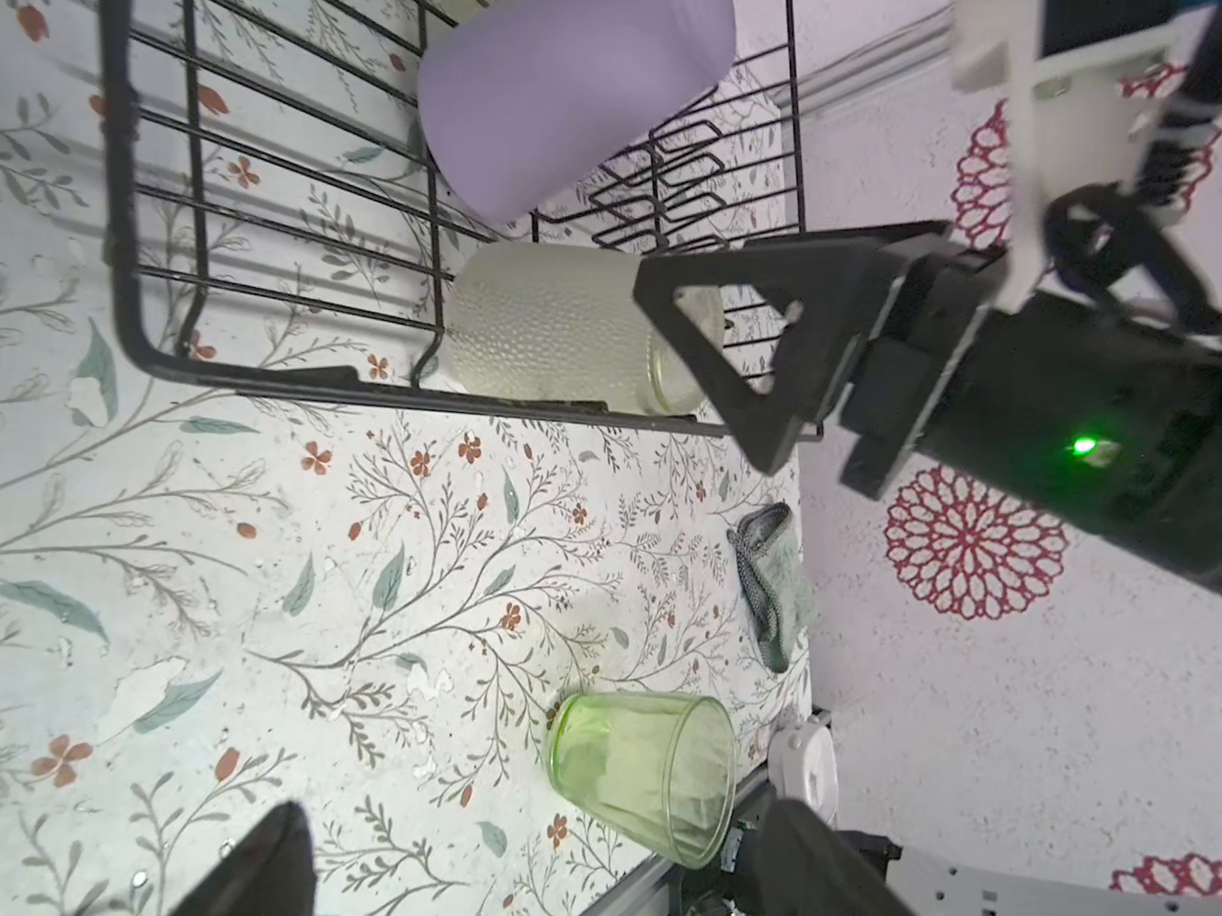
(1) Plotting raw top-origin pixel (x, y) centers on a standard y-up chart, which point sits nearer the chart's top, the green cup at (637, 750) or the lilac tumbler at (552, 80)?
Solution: the green cup
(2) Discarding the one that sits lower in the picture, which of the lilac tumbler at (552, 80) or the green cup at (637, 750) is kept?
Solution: the lilac tumbler
